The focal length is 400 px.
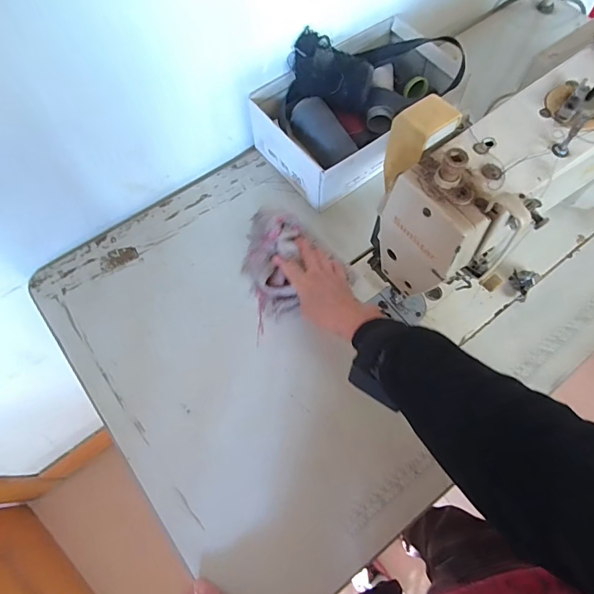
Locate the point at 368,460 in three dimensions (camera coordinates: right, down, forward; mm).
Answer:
(84, 191, 460)

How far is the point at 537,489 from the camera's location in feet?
0.790

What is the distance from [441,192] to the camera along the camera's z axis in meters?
0.323

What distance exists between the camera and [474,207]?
317 millimetres

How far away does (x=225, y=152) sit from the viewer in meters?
0.638

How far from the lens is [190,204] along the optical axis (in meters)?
0.613

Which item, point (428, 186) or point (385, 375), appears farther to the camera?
point (385, 375)

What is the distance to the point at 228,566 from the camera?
42.3 cm

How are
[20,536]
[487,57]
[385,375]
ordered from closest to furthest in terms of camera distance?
[385,375] < [487,57] < [20,536]

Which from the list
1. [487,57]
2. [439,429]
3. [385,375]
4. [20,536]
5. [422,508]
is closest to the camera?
[439,429]

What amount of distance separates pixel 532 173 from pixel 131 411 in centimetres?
48.4

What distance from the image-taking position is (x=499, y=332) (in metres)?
0.512

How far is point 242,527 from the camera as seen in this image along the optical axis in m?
0.443

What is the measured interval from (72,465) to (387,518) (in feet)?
3.835

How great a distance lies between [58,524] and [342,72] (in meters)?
1.389

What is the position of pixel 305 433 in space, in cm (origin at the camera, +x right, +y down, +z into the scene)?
(1.0, 16.5, 47.7)

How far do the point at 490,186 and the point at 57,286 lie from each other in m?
0.538

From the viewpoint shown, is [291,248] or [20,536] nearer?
[291,248]

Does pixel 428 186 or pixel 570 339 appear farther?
pixel 570 339

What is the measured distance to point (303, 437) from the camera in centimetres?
47.6

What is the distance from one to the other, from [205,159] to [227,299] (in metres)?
0.231

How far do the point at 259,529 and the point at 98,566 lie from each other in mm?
1141

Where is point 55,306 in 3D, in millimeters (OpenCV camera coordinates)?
(-319, 13, 547)
